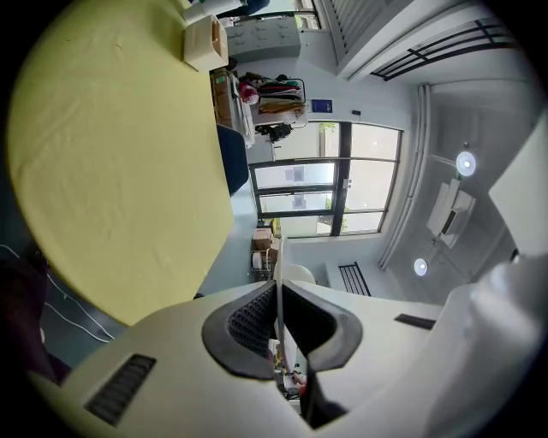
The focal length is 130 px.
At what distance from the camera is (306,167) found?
3269 mm

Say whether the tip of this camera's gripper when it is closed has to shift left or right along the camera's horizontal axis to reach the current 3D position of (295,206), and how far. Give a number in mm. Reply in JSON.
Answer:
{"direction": "right", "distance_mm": 605}

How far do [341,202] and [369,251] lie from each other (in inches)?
96.19

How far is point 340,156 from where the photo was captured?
3.015 m

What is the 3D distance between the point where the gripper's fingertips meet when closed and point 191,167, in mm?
457

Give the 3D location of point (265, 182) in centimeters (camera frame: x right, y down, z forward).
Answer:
(-29.5, -98.3, 354.7)

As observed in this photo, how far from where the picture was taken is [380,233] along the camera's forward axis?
13.172ft

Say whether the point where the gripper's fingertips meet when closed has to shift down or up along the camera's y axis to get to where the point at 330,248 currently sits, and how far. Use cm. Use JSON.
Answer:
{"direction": "down", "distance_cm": 101.4}

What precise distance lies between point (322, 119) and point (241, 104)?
73.53 inches

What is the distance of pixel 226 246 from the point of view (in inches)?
79.78

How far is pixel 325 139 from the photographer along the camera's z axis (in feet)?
9.412

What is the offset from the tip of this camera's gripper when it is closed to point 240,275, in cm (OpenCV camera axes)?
(-71.7, 111.7, 231.3)

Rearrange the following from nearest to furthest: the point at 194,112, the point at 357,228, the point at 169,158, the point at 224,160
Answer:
the point at 169,158 < the point at 194,112 < the point at 224,160 < the point at 357,228

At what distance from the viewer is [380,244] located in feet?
13.229

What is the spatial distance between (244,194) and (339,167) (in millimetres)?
2584

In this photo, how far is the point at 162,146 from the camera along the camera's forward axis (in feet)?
0.822

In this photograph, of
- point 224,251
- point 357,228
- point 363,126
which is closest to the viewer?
point 224,251

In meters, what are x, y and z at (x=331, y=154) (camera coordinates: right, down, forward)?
(1.466, -1.657, 3.039)

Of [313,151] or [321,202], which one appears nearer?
[313,151]

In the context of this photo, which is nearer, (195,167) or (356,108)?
(195,167)

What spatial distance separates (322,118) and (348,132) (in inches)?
33.03

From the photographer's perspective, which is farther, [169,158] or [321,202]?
[321,202]

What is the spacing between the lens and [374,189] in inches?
133.94

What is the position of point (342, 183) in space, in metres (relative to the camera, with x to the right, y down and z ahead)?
(1.876, -0.968, 3.370)

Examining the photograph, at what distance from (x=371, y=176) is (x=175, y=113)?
4.369 m

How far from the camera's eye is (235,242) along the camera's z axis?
7.760 feet

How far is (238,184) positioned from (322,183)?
10.588 ft
